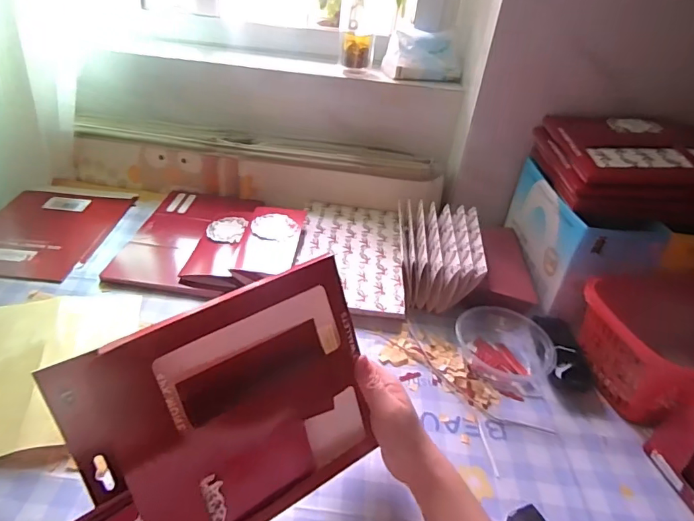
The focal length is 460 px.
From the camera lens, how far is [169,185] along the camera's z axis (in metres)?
0.833

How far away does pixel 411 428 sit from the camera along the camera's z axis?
0.413 meters

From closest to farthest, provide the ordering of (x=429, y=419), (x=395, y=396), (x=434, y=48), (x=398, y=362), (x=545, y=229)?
(x=395, y=396), (x=429, y=419), (x=398, y=362), (x=545, y=229), (x=434, y=48)

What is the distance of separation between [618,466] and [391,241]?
1.331 ft

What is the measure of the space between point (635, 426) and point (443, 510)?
29.2 centimetres

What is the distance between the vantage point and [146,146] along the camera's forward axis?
79.9 cm

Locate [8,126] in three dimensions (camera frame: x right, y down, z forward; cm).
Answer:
(-57.5, -22.7, 74.5)

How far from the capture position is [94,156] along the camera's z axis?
2.635ft

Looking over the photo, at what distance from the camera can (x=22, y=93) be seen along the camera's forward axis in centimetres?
71.0

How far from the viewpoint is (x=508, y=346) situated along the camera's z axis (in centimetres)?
61.7

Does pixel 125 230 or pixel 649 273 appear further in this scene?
pixel 125 230

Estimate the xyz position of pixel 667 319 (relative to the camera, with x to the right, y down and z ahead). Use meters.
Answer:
(0.398, 0.072, 0.594)

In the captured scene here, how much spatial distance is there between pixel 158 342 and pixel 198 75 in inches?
28.29

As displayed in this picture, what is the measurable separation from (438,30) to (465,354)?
624 mm

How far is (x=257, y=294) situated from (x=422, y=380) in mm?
275

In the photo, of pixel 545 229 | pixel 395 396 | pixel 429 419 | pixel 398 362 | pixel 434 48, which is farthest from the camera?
pixel 434 48

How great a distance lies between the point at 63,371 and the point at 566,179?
1.986 feet

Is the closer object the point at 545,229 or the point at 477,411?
the point at 477,411

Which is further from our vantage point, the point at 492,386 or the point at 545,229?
the point at 545,229

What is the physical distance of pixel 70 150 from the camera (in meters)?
0.810

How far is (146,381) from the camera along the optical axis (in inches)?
13.57

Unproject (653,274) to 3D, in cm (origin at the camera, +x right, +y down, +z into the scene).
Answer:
(38.5, 1.6, 59.5)

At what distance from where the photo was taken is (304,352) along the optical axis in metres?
0.411
